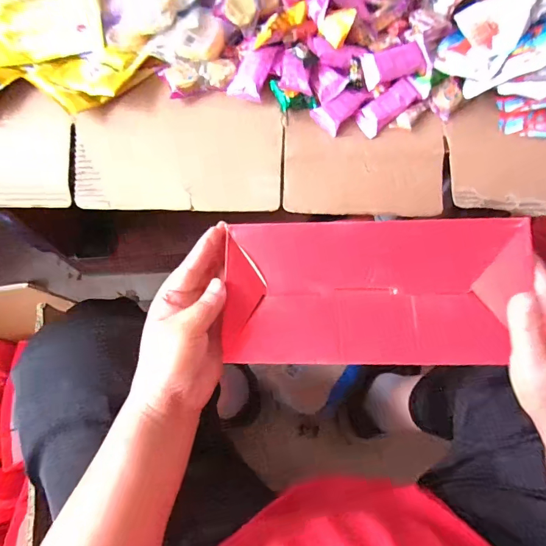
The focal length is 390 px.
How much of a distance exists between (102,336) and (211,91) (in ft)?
1.153

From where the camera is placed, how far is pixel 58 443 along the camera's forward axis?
368 millimetres

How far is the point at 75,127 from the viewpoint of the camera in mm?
518

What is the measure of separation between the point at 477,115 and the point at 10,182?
650 millimetres

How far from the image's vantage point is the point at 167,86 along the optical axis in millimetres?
532

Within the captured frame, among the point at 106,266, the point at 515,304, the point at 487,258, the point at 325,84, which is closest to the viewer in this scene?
the point at 515,304

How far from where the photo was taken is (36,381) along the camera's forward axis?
38.8cm

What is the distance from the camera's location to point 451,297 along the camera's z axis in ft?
1.124

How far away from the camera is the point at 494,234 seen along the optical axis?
0.333 metres

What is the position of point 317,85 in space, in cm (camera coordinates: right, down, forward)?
(6.0, -25.2, 52.2)

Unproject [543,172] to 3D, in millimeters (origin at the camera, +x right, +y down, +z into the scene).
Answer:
(376, -140, 541)

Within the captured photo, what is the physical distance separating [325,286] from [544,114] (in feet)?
1.436

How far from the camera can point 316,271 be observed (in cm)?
35.5

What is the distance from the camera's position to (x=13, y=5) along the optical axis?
550 millimetres

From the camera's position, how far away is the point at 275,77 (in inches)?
20.68

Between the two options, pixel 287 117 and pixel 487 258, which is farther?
pixel 287 117

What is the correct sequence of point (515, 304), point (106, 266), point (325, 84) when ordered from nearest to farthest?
1. point (515, 304)
2. point (325, 84)
3. point (106, 266)

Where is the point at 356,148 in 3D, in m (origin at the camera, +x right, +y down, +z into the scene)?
(0.113, -0.170, 0.530)

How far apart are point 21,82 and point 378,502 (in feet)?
2.231

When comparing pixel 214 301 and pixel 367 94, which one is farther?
pixel 367 94

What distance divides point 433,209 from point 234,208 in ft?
0.899

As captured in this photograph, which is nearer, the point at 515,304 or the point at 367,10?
the point at 515,304

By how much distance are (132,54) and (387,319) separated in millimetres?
483
